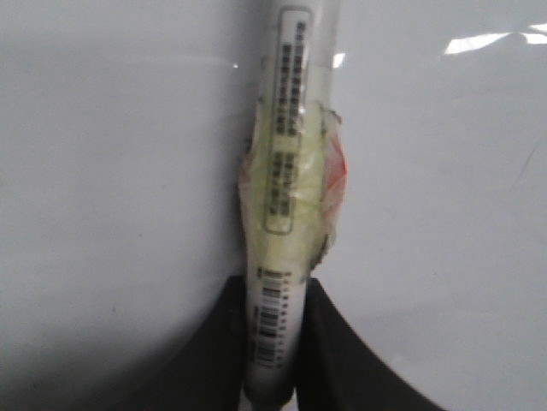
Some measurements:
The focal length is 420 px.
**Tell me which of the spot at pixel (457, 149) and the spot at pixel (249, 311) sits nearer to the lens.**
the spot at pixel (249, 311)

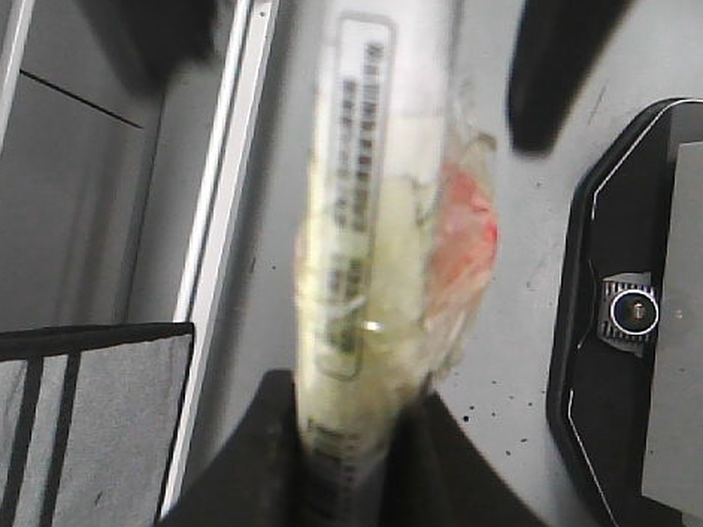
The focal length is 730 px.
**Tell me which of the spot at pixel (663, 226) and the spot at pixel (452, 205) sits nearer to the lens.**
the spot at pixel (452, 205)

